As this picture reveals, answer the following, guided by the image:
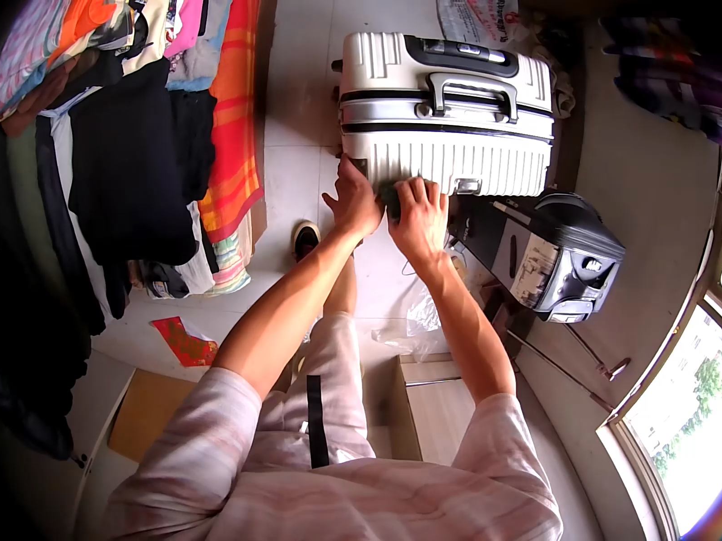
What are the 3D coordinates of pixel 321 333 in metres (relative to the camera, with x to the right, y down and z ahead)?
(-0.108, 0.174, 0.745)

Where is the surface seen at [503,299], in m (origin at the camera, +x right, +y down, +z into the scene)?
(0.770, 0.161, 1.354)

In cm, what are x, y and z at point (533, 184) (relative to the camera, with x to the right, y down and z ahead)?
(33.9, -16.6, 44.9)

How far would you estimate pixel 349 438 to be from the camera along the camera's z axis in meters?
0.51

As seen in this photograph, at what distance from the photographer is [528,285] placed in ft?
1.96

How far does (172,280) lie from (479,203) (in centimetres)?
92.4

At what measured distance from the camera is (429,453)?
93.3cm

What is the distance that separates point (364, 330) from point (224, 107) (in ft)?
3.92

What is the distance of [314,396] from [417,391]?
0.91 m

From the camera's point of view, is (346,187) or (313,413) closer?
(346,187)

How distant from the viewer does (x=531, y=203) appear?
617 mm

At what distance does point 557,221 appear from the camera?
22.25 inches

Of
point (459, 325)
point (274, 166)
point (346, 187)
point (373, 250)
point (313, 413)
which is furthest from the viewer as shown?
point (373, 250)

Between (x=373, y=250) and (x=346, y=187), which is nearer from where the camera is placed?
(x=346, y=187)

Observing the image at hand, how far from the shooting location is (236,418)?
0.683ft

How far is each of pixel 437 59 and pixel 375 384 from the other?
1.55 meters

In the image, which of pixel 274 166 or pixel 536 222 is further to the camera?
pixel 274 166

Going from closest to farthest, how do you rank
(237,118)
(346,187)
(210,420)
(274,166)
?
(210,420)
(346,187)
(237,118)
(274,166)

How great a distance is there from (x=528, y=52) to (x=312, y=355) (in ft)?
4.94

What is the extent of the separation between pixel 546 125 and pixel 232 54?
69.8cm

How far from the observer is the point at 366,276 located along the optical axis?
127.8cm

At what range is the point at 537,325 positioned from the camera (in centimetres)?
133.9

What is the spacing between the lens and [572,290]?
549 millimetres
